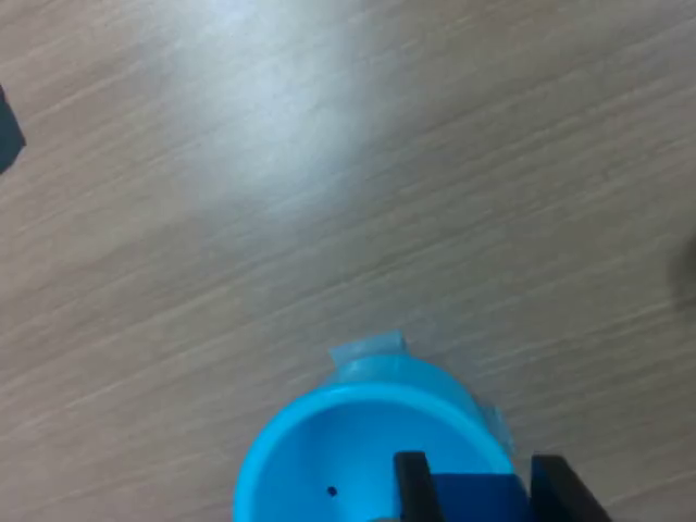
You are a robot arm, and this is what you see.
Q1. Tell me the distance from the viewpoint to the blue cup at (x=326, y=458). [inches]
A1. It's roughly 11.6 inches from the lens.

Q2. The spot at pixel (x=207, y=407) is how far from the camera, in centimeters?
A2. 31.1 centimeters from the camera.

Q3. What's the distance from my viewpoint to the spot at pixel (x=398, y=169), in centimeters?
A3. Its depth is about 28.5 centimeters.

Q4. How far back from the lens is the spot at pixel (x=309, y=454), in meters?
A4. About 0.289 meters from the camera.

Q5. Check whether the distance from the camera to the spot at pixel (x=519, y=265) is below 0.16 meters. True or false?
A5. false

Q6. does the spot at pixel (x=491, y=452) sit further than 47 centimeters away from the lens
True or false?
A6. false

